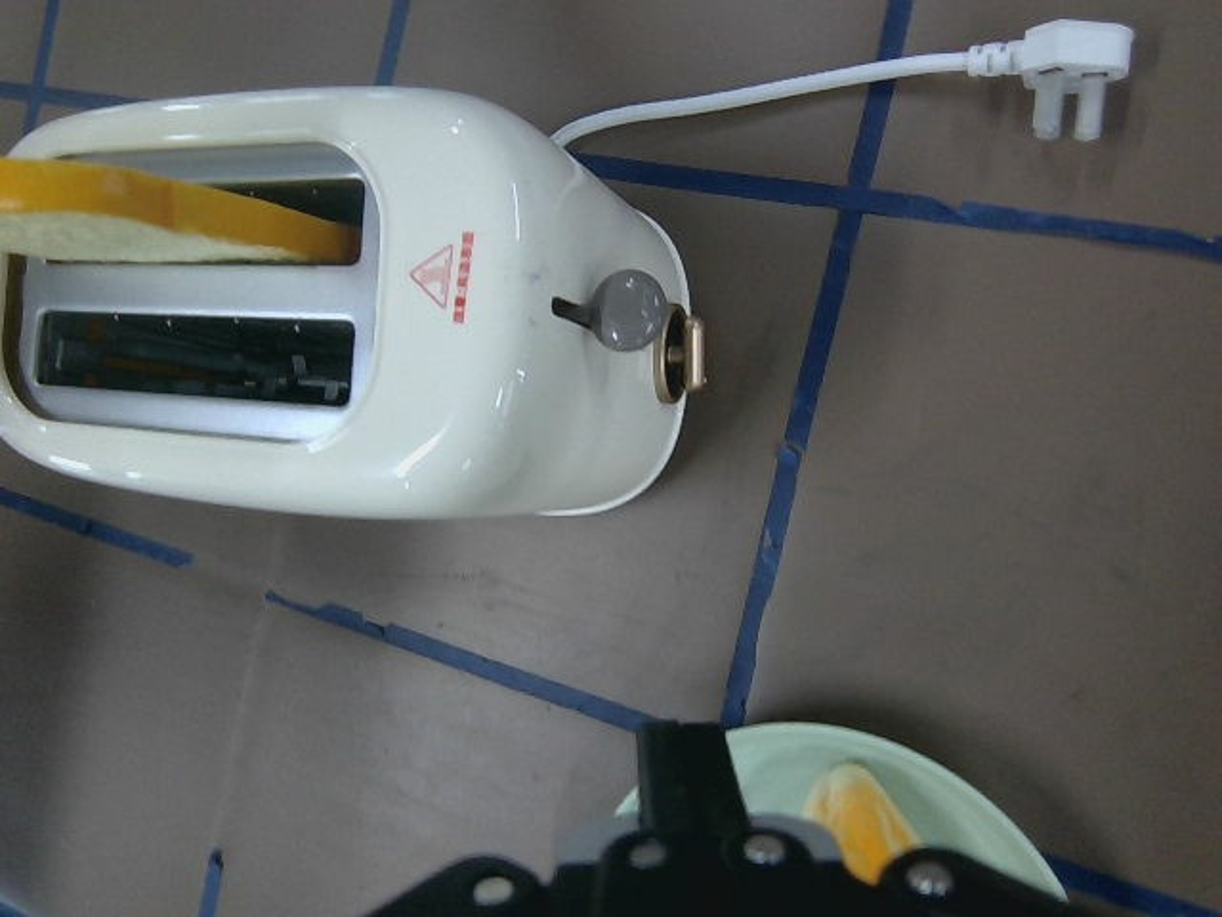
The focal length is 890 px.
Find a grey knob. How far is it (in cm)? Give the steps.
Location: (625, 314)
Opposite edges: (601, 283), (629, 350)
Span in the image = sqrt((629 - 601)^2 + (350 - 283)^2) = 73 px
Actual span: about 2.2 cm
Distance from the camera = focal length * actual span / span in the image = 890 * 2.2 / 73 = 26.8 cm
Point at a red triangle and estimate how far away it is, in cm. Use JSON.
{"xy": [430, 276], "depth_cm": 24.8}
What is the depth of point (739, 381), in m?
0.38
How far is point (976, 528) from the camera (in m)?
0.35
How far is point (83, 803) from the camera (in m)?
0.51
